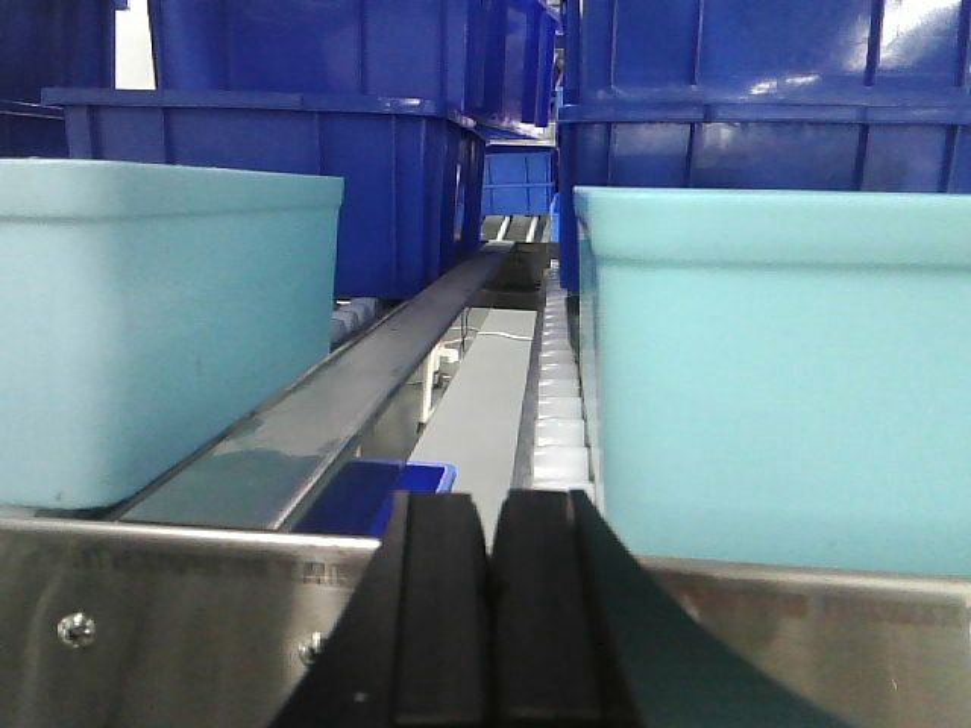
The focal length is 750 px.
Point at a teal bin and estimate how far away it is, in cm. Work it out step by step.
Location: (167, 291)
Opposite edges: (171, 167), (171, 466)
Span in the image = 466 - 167 = 299 px
True span: about 11.2 cm
Distance = focal length * true span / span in the image = 750 * 11.2 / 299 = 28.1 cm
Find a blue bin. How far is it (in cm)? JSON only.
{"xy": [405, 158], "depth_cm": 61.8}
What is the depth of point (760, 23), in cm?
59.3
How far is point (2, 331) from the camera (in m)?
0.242
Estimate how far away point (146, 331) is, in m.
0.268
